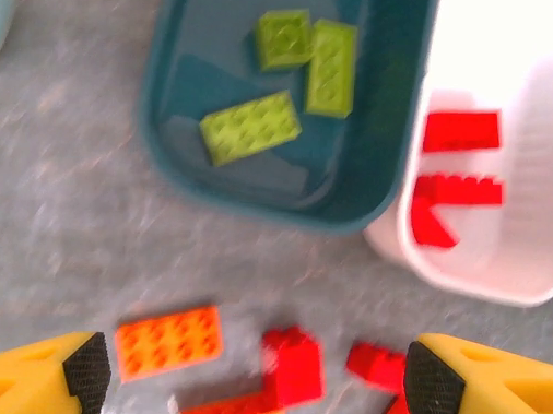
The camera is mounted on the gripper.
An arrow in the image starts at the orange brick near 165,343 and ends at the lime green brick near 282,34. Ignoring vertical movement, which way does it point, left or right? right
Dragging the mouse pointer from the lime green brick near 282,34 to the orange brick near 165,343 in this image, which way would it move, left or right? left
